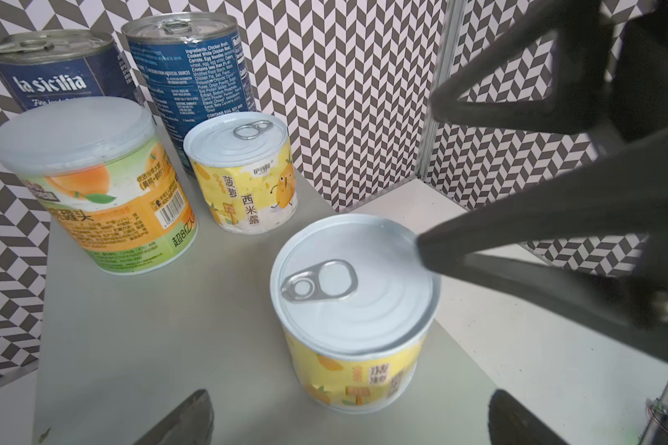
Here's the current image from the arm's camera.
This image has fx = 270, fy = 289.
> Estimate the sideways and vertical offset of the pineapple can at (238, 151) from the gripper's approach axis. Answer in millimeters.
left: 74 mm, up: 56 mm
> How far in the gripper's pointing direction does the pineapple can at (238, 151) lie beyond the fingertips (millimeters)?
approx. 146 mm
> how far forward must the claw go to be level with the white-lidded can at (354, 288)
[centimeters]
approx. 3.8 cm
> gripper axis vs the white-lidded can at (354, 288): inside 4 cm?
yes
